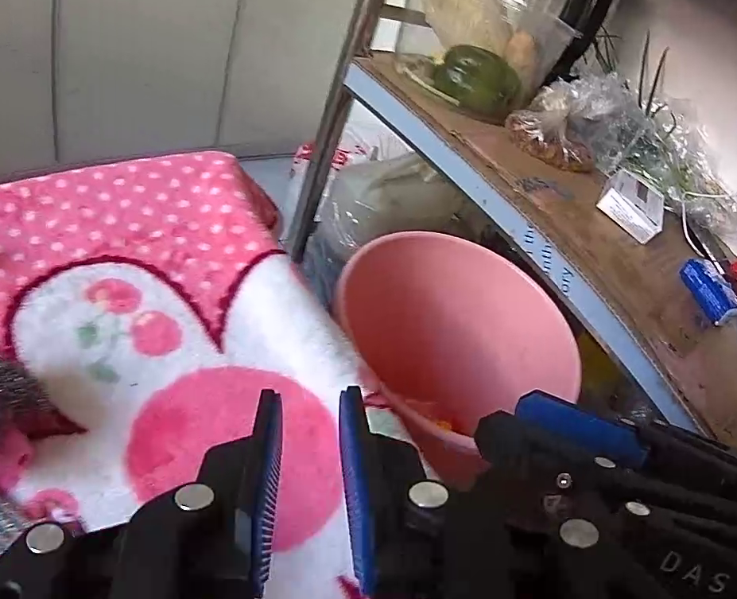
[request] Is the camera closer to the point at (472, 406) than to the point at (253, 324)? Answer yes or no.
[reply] no
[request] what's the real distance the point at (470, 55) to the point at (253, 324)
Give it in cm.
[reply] 43.7 cm
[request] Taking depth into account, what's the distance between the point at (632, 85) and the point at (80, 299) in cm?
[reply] 78.2 cm
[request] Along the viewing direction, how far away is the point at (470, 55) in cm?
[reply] 53.0 cm
